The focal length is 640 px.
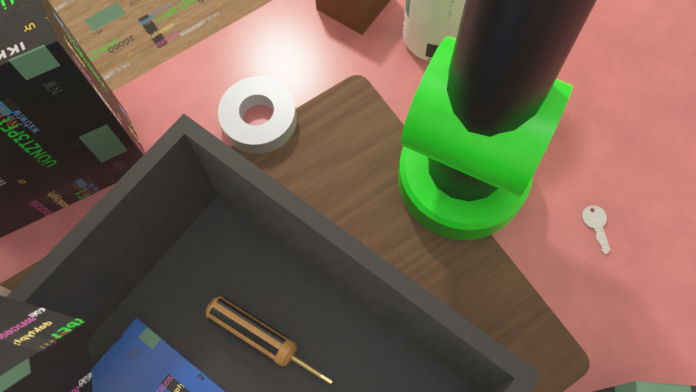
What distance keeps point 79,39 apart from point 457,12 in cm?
150.8

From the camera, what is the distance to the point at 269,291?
0.534 metres

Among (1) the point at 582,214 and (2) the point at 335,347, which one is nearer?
(2) the point at 335,347

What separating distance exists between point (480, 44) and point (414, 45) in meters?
0.257

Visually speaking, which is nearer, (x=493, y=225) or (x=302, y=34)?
(x=493, y=225)

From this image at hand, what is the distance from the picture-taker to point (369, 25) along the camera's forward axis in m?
0.631

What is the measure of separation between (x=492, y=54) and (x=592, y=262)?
26.7 cm

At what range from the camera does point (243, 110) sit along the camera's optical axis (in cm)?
59.3

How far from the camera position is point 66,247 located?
0.428 m

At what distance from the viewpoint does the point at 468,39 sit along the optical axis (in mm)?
360

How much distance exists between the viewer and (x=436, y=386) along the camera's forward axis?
0.503m

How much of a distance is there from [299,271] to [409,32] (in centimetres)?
24.2

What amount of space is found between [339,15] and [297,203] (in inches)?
10.32

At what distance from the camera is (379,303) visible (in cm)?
48.4

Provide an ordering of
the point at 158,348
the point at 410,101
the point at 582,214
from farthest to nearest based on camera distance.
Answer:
the point at 410,101 > the point at 582,214 > the point at 158,348

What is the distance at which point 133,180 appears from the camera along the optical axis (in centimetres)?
44.5

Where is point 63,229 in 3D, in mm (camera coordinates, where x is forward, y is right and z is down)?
(562, -250, 29)

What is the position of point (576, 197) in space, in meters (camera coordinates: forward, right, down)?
(0.562, 0.201, 0.001)

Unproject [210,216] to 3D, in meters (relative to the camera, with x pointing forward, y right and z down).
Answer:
(0.559, -0.120, 0.018)

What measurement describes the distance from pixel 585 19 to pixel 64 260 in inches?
13.85

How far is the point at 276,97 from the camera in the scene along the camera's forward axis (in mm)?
583

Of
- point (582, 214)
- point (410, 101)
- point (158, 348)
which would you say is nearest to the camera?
point (158, 348)

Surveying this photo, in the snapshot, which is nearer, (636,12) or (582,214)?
(582,214)
